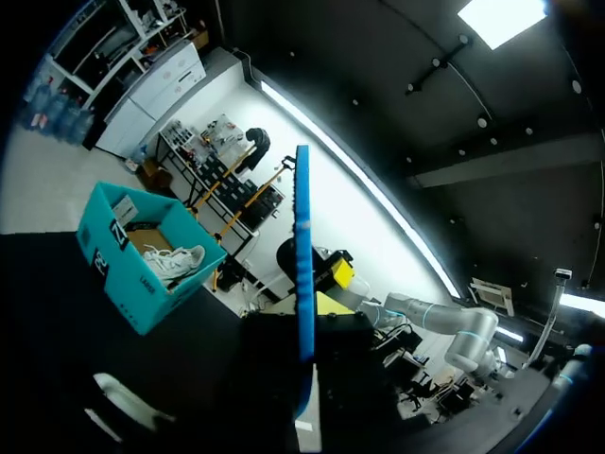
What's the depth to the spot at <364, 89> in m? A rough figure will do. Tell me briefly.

About 2.5 meters from the camera.

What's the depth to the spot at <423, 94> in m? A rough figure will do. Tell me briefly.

About 1.9 meters from the camera.

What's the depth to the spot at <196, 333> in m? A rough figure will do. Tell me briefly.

About 0.4 meters from the camera.

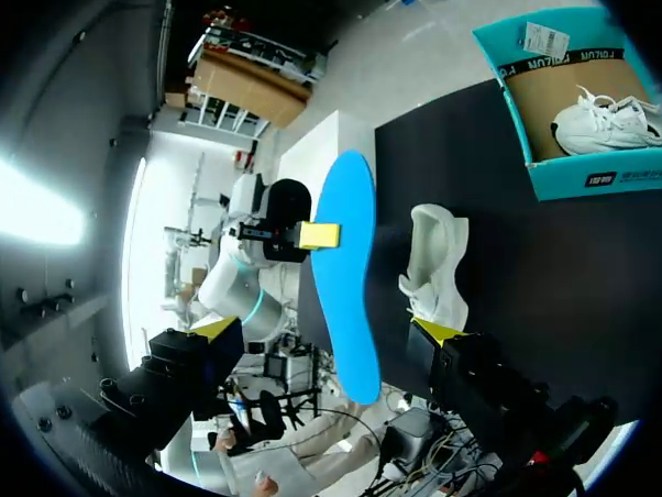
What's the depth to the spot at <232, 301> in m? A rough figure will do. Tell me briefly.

About 0.4 meters from the camera.

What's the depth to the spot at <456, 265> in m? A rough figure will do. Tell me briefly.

About 0.4 meters from the camera.

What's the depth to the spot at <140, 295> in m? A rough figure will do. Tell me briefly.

About 3.5 meters from the camera.

